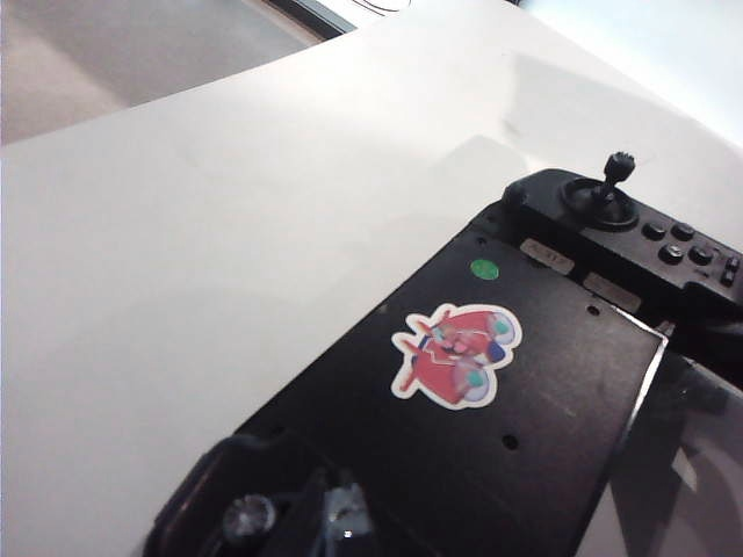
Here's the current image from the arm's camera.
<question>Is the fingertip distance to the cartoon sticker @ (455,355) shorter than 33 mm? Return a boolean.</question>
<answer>False</answer>
